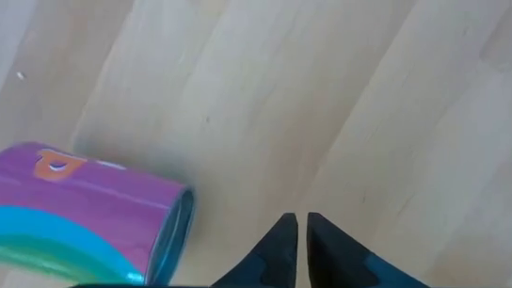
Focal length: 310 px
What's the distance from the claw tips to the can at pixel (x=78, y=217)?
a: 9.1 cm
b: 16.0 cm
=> a
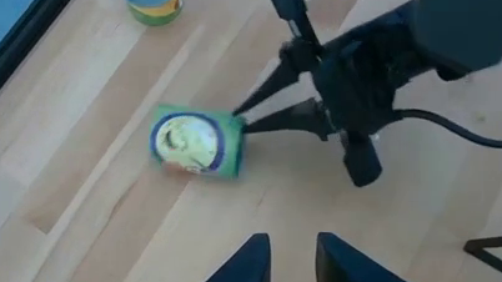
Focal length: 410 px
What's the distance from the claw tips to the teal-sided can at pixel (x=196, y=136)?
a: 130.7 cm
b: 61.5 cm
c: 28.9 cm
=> c
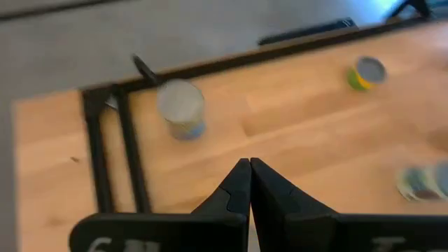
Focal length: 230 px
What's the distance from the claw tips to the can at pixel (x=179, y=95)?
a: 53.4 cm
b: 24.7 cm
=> b
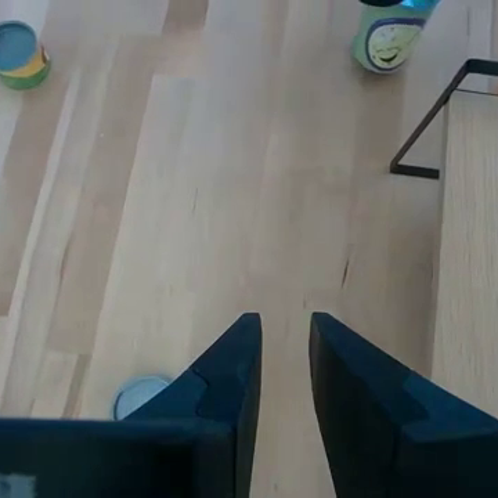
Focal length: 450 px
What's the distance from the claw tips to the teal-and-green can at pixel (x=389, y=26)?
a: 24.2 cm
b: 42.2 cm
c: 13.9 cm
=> b
